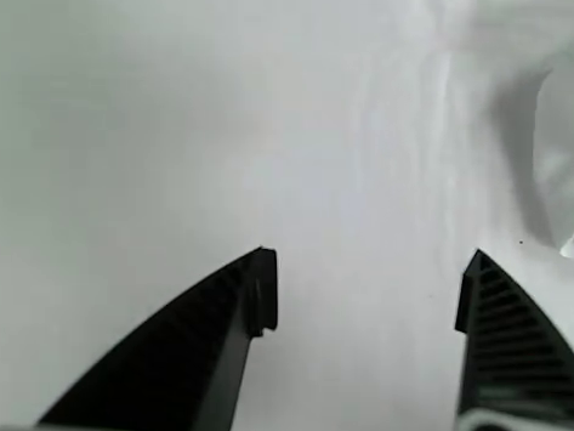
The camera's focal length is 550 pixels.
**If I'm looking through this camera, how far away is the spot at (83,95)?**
251 mm

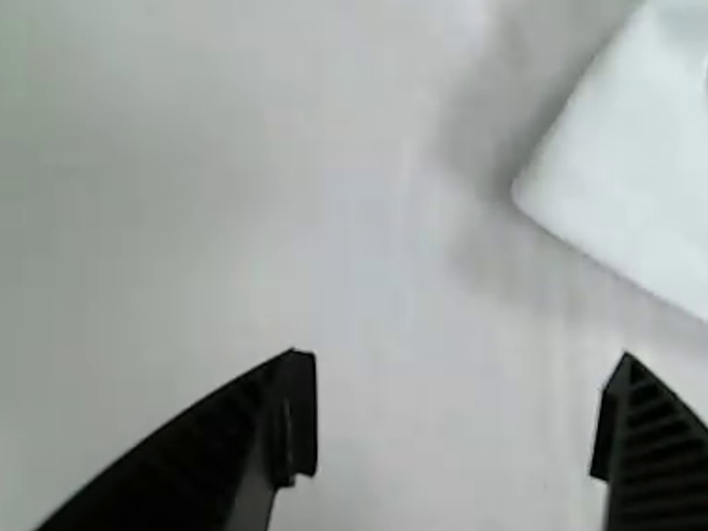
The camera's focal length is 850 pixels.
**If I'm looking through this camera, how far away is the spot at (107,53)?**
233 mm

